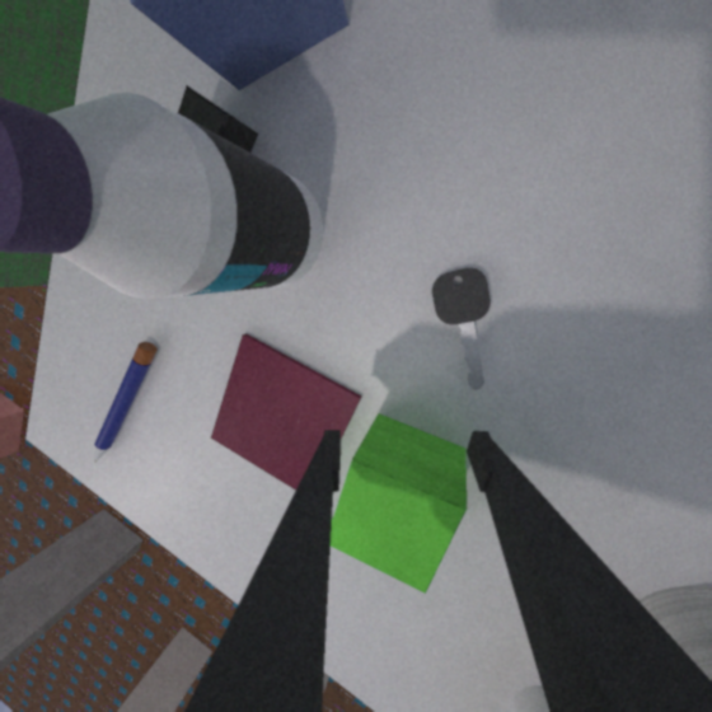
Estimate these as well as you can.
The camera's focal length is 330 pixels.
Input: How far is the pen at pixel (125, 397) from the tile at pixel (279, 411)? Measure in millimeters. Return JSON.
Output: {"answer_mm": 110}
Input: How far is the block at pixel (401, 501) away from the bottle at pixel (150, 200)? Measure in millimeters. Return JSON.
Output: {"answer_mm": 129}
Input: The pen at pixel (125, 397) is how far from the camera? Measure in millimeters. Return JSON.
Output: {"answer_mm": 219}
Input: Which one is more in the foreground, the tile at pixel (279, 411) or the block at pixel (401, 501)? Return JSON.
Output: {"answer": "block"}
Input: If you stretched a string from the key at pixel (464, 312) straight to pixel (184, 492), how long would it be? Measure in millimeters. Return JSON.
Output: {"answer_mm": 226}
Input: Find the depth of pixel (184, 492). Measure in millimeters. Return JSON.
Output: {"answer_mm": 239}
